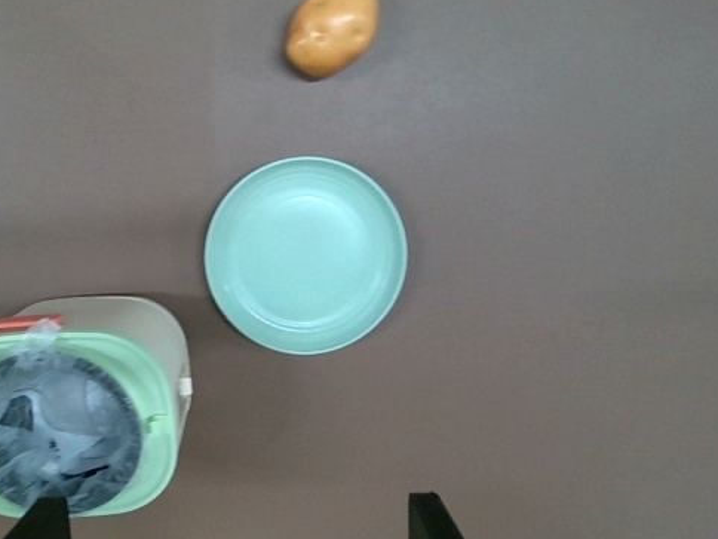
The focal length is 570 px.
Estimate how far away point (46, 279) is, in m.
0.594
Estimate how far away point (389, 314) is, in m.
0.607
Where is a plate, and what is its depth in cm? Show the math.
Location: (306, 242)
Endpoints: (205, 256), (407, 256)
Size in pixels = 407 - 205 = 202 px
True size ≈ 20.1 cm
Distance from the camera = focal length × true size / size in pixels = 570 × 20.1 / 202 = 56.7 cm
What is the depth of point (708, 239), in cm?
59.3
